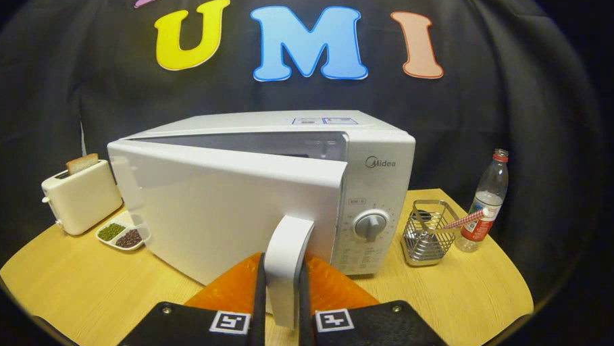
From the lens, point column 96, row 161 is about 38.9 cm away.
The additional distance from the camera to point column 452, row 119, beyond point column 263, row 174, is 45.4 cm.
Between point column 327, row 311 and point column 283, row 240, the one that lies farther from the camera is point column 283, row 240.
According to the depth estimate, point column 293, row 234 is 12.2 cm from the camera.
